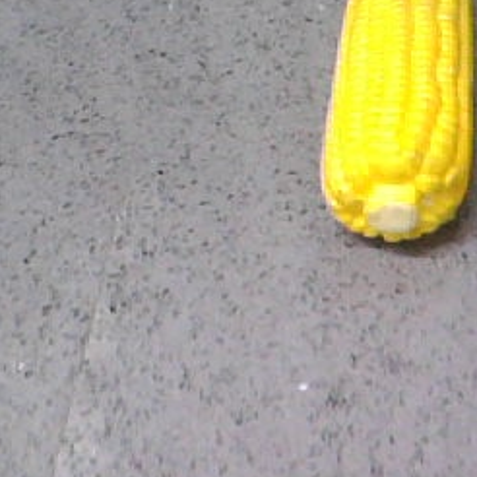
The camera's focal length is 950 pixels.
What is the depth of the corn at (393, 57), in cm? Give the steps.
Physical size ≈ 4.7 cm
Endpoints: (339, 52), (472, 65)
Size in pixels = √((472 − 339)² + (65 − 52)²) = 134 px
Depth = focal length × physical size / size in pixels = 950 × 4.7 / 134 = 33.3 cm
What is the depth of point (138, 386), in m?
0.31
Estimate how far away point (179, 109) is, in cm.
37.5
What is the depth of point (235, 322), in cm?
32.0
